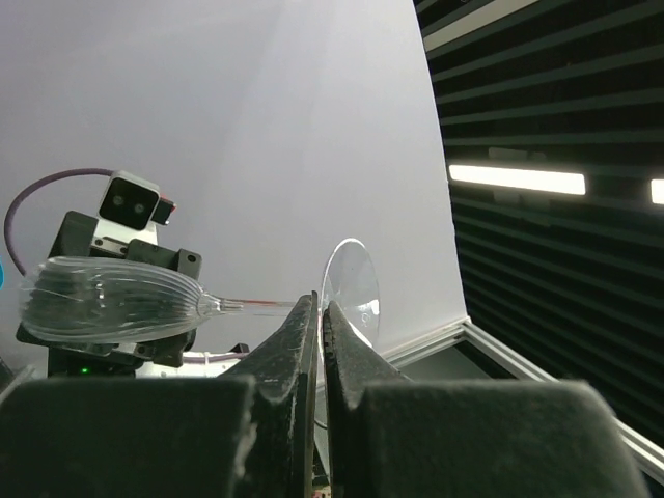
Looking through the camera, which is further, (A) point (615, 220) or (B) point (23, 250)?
(A) point (615, 220)

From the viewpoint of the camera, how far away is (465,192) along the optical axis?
2.891 metres

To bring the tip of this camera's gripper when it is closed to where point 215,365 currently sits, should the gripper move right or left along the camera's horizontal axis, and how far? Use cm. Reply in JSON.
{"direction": "left", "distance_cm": 14.4}

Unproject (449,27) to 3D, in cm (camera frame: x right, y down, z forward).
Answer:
(66.2, -118.8, 213.2)

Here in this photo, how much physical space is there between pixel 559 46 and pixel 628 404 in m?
1.890

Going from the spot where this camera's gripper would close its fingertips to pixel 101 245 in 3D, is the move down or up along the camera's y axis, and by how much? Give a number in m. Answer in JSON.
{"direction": "up", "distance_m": 0.024}

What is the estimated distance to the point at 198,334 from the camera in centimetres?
84.5

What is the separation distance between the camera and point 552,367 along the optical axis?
2.598 metres

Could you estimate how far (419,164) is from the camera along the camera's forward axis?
33.81 inches

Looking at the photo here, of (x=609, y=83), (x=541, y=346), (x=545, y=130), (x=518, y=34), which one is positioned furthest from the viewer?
(x=541, y=346)

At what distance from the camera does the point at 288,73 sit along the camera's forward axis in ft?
2.491

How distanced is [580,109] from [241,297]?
5.836ft

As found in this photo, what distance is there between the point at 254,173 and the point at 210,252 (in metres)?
0.179

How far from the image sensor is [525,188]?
7.318 feet

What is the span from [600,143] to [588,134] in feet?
0.216

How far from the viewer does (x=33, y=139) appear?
69.8cm

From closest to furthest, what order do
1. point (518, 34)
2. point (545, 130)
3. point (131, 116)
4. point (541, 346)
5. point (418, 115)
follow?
point (131, 116)
point (418, 115)
point (518, 34)
point (545, 130)
point (541, 346)

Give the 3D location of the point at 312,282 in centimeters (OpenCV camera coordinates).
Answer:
(-2.5, 6.6, 87.3)

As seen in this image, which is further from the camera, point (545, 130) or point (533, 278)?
point (533, 278)

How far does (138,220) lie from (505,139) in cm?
234.8

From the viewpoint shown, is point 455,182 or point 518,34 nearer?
point 518,34

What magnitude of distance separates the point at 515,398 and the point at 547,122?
2343 mm

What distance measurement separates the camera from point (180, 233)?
2.580 feet

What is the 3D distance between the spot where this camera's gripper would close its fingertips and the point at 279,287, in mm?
718

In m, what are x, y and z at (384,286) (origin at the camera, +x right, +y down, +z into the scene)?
(0.134, 0.078, 0.911)

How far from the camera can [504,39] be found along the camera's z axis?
1.944 m

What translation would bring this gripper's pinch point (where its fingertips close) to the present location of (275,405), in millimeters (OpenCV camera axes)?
(-3, -3, -108)
